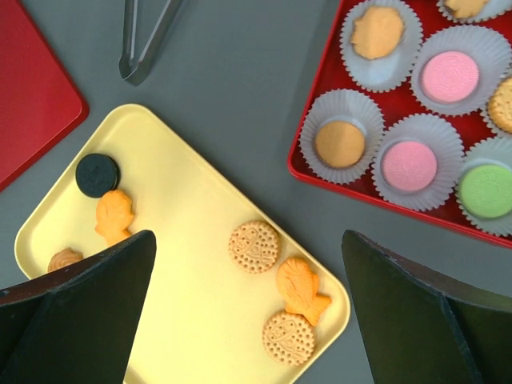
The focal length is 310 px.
- Which way would you flick the round orange cookie at pixel column 289, row 336, right or left from the camera's view, to shrink its gap to the green cookie at pixel column 486, row 186?
= right
- Of the two ends of the x-interval covering the round orange cookie at pixel column 289, row 336 and the green cookie at pixel column 486, row 186, which, right or left, is set by the round orange cookie at pixel column 289, row 336?
= left
